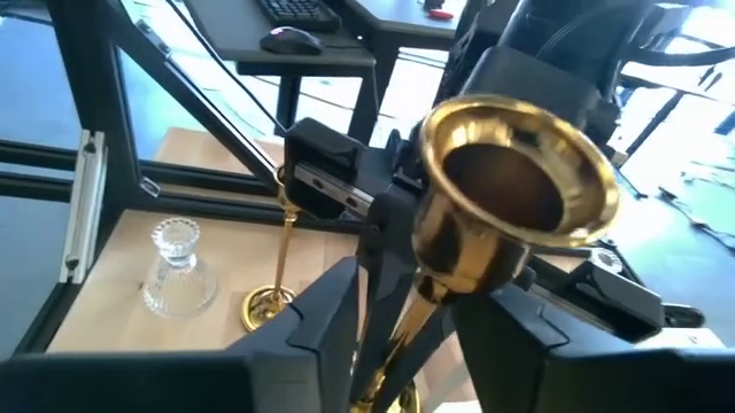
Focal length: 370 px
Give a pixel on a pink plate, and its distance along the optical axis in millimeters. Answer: I don't see the pink plate anywhere in the frame.
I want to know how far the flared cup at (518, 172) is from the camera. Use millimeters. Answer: 80 millimetres.
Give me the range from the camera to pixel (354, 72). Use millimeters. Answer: 849 millimetres.
